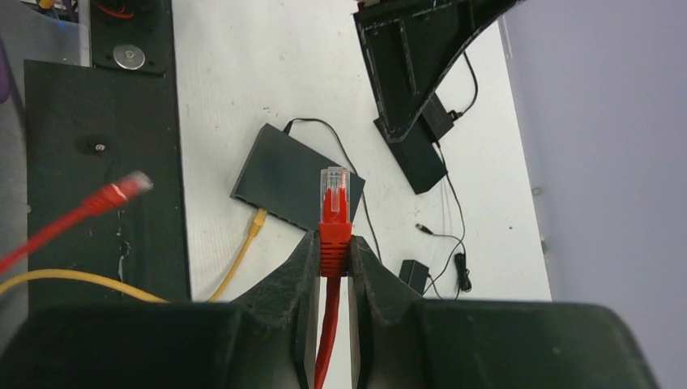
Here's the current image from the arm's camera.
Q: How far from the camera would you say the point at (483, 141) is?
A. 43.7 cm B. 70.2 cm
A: B.
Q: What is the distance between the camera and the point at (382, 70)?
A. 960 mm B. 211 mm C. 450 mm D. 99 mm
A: B.
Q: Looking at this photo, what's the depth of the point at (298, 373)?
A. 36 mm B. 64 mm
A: B.
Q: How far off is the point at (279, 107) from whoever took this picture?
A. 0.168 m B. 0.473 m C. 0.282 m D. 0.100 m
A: B.
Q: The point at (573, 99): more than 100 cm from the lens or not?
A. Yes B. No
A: B.
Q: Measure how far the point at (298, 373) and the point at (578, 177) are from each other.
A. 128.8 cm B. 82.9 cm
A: B.
